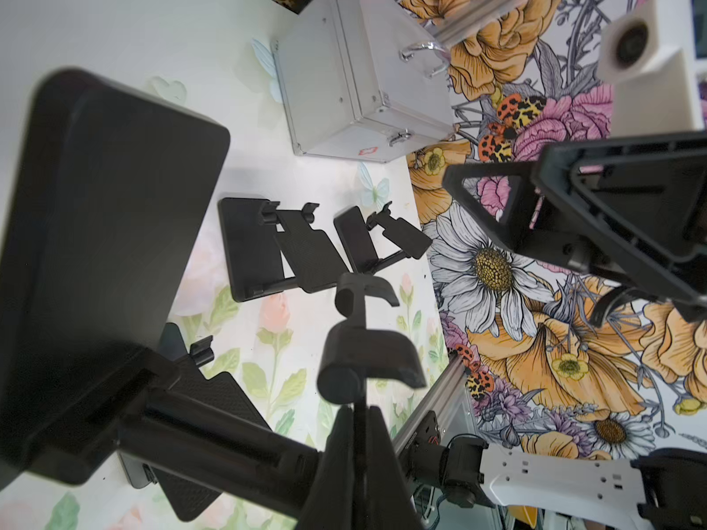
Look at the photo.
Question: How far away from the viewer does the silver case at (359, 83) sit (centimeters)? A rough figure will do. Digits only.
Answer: 36

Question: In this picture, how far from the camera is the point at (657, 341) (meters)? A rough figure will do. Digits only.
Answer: 0.57

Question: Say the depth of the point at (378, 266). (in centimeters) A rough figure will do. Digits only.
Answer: 52

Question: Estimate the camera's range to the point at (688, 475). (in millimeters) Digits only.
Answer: 301

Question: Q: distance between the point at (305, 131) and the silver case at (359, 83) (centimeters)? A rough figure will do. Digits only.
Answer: 11

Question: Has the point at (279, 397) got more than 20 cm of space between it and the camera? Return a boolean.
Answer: True

